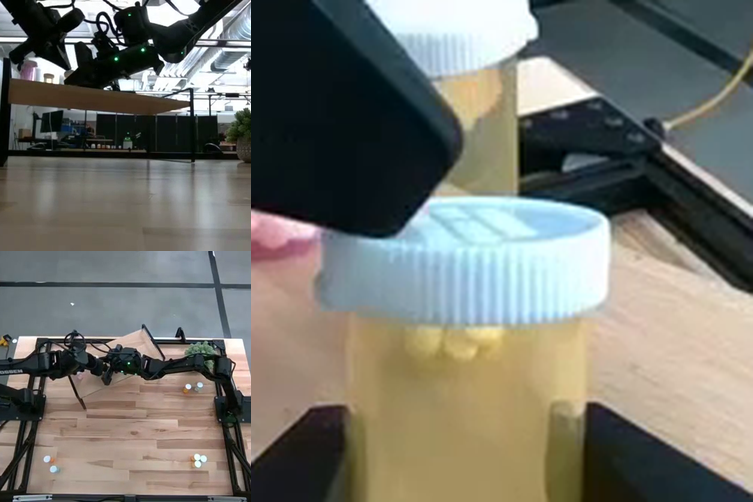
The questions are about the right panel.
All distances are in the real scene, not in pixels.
What distance separates pixel (376, 137) from pixel (624, 201)?
Best guess: 0.395 meters.
So how far away from us is pixel (624, 201) in this picture?
That's 0.469 meters.
camera to pixel (376, 137) distance pls
Maybe 0.080 meters.
How far off is pixel (385, 424) from whoever took this picture?
I'd estimate 0.090 meters.
